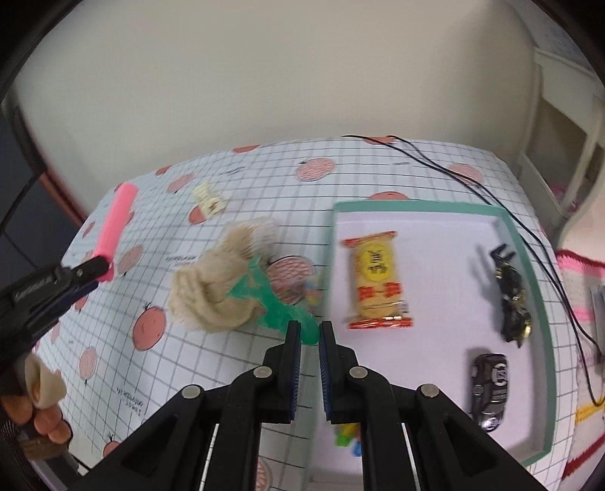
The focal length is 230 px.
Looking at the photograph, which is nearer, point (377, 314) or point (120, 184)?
point (377, 314)

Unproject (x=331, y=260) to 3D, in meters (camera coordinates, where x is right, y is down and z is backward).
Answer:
(0.025, -0.006, -0.229)

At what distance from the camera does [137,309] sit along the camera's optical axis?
0.276m

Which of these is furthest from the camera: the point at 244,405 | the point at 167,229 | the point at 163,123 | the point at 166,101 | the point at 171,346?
the point at 163,123

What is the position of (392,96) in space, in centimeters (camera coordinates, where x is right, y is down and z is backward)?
(17.3, -34.3, -35.4)

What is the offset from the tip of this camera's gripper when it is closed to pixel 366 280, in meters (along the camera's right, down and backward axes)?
(0.053, -0.024, -0.075)

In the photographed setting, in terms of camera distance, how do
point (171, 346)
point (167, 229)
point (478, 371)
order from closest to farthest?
point (478, 371)
point (171, 346)
point (167, 229)

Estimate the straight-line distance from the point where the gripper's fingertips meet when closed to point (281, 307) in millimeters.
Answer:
24

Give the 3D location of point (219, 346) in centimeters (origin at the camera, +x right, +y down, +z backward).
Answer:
(-9.3, 8.6, -22.4)

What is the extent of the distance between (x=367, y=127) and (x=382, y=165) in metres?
0.158

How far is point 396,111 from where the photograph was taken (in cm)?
37.8

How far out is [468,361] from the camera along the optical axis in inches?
6.37

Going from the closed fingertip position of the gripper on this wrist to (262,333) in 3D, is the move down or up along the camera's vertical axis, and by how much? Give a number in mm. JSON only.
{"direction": "down", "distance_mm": 31}

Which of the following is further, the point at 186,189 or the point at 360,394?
the point at 186,189

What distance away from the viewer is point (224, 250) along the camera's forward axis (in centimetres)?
26.4

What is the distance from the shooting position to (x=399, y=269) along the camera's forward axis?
231 mm

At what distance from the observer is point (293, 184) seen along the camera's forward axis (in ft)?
1.162

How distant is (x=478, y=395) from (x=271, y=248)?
0.270 meters

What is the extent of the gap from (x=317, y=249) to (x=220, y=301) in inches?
4.92

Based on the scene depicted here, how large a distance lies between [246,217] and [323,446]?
30.5 centimetres

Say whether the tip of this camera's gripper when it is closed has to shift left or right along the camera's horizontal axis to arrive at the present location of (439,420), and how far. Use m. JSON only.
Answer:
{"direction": "right", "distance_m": 0.039}

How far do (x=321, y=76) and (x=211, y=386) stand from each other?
21.37 inches

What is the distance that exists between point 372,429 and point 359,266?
0.172 meters

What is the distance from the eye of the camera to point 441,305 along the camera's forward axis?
19.9 centimetres

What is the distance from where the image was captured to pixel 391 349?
188mm

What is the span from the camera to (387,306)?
18.8 cm

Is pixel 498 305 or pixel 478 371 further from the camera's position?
pixel 498 305
